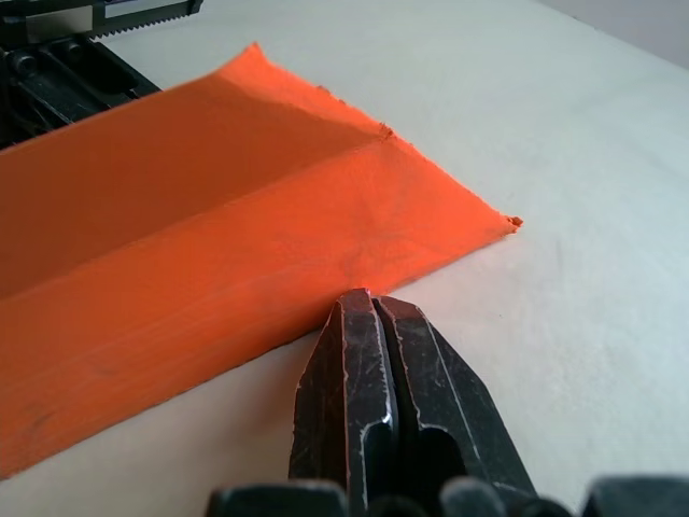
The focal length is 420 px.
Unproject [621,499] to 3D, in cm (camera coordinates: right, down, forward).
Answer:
(2.7, 2.4, 4.1)

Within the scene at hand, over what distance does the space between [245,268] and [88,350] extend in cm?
4.0

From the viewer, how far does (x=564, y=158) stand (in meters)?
0.147

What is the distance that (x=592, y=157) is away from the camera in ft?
0.483

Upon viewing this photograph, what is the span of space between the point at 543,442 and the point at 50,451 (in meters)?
0.101

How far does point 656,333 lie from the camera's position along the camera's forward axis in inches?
4.05

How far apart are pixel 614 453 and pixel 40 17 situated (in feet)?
0.561

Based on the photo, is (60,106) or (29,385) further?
(60,106)

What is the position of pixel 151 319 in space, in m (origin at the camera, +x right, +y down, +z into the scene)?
(-0.045, 0.015, 0.097)

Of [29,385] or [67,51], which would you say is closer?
[29,385]

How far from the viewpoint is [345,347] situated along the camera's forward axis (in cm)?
6.9

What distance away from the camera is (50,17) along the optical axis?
0.110 metres

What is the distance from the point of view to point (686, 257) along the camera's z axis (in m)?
0.117

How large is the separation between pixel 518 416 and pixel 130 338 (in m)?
0.089

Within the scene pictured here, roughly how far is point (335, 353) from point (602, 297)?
0.081m

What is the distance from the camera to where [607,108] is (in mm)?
166

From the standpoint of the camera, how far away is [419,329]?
7.7 centimetres

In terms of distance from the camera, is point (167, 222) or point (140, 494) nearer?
point (140, 494)

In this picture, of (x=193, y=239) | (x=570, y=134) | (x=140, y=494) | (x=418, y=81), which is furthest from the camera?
(x=418, y=81)

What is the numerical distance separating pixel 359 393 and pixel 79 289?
0.074 metres

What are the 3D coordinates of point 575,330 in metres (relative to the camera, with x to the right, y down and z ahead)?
(0.058, 0.019, 0.104)

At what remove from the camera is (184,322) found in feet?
0.320

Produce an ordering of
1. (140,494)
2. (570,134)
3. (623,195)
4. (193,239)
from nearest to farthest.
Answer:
(140,494) < (193,239) < (623,195) < (570,134)
